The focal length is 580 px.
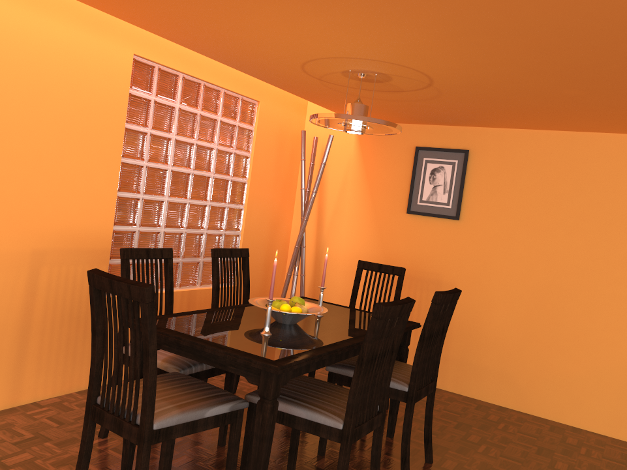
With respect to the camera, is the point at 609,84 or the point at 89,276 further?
the point at 609,84

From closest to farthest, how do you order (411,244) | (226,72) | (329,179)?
(226,72), (411,244), (329,179)

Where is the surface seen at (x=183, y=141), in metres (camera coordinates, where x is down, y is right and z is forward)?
(-0.53, -0.74, 3.31)

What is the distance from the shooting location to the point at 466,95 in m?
2.84

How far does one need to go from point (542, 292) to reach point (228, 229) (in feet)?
6.53

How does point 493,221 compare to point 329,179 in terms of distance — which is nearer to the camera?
point 493,221

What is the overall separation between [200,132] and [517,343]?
2.31m

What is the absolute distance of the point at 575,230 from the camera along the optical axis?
339 centimetres

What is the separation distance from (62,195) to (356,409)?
1.70 meters

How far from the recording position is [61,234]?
2698 mm

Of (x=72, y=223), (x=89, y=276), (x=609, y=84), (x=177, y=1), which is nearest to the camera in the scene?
(x=89, y=276)

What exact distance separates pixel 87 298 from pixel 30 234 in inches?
18.1

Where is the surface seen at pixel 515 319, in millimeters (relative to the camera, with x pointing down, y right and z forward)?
(517, 1239, 3552)

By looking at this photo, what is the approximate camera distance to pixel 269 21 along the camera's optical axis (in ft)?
6.83

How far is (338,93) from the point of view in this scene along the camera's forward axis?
10.5 ft

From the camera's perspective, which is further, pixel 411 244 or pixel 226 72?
pixel 411 244

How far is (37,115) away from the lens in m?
2.52

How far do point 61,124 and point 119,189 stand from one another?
46 centimetres

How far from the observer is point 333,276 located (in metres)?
4.20

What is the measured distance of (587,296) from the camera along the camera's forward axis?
132 inches

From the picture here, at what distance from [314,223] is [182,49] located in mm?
1624

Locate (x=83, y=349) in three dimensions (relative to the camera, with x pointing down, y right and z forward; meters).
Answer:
(0.57, -1.15, 2.90)

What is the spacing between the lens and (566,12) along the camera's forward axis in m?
1.62
